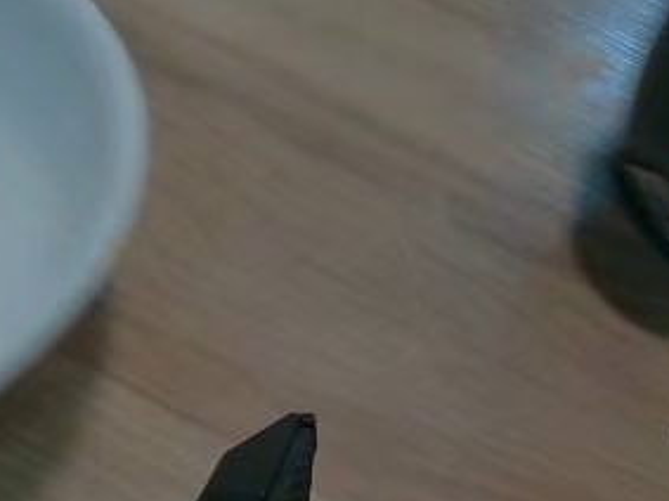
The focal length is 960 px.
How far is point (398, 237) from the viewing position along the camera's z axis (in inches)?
9.62

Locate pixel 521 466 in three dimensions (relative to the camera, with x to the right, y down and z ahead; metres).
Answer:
(0.040, 0.047, 0.203)

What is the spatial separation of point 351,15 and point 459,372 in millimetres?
139

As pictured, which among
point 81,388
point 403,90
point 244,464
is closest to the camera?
point 244,464

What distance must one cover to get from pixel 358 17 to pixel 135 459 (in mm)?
171

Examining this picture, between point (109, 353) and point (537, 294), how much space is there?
0.104 m

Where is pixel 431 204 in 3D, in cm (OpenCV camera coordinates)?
(2.6, -1.2, 25.4)

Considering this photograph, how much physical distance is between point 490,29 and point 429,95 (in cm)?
4.1

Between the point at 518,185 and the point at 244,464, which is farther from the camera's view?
the point at 518,185

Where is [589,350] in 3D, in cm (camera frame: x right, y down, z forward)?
(6.2, 2.4, 22.7)

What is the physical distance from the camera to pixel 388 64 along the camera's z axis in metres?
0.294

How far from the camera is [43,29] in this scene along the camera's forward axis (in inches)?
8.18

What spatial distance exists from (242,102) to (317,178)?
3.5 centimetres

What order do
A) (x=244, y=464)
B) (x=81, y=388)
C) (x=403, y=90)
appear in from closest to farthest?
(x=244, y=464), (x=81, y=388), (x=403, y=90)

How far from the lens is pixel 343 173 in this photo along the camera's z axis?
258 millimetres

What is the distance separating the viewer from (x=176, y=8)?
0.297 metres

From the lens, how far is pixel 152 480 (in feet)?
0.618

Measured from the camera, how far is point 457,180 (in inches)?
10.28

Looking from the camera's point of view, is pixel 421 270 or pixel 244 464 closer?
pixel 244 464

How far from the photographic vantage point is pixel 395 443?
0.665ft

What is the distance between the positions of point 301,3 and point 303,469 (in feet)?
0.773

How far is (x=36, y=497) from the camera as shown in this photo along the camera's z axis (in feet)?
0.599

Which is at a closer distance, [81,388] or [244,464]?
[244,464]
